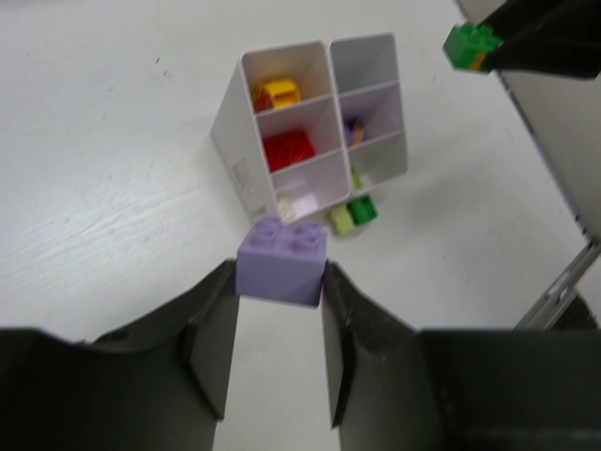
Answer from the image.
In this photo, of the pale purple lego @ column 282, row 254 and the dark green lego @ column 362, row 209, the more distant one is the dark green lego.
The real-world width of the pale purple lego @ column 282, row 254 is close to 3.1 cm.
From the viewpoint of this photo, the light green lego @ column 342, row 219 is 44.7 cm away.
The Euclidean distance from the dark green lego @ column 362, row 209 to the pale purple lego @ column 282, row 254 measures 31.4 cm.
